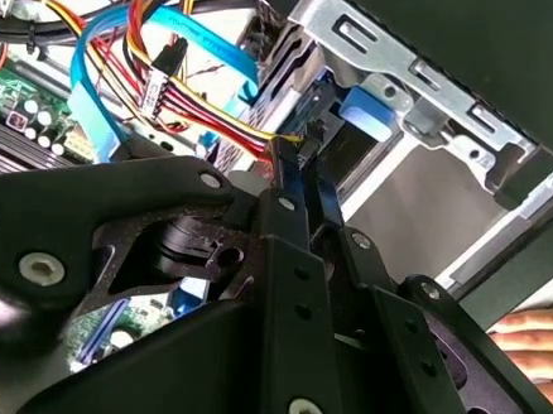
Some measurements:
Is point x=354, y=225 further away from the camera than point x=378, y=28? Return JSON.
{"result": true}

Point x=354, y=225 is how far from point x=184, y=242 (cm)? A rough figure will do. Return JSON.
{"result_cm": 21}

How far away does point x=301, y=299 sit from the point where this was shot (cm)? A rough figure will do. Return JSON.
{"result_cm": 9}

Which is at less depth: point x=360, y=264 or point x=42, y=131? Return JSON.
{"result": "point x=360, y=264"}

Where along the depth axis is point x=111, y=198, counting from the camera (cm)? A rough figure will do. Return JSON.
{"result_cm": 9}

the depth at point x=184, y=242 (cm)? A rough figure will do. Return JSON.
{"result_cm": 11}

